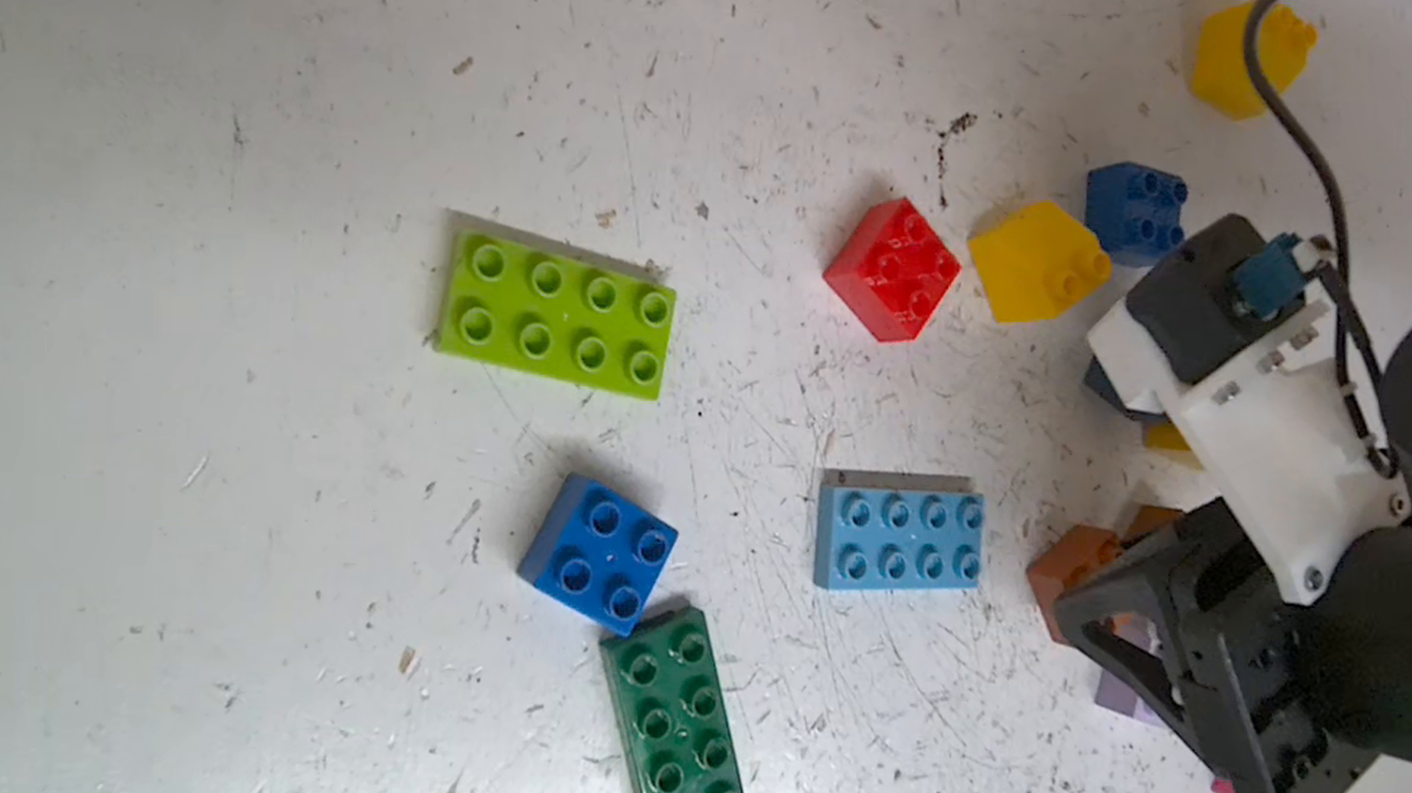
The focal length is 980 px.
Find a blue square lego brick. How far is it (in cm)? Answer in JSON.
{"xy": [600, 551], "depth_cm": 26.9}
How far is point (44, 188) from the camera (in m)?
0.222
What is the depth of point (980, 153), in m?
0.352
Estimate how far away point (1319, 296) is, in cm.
28.0
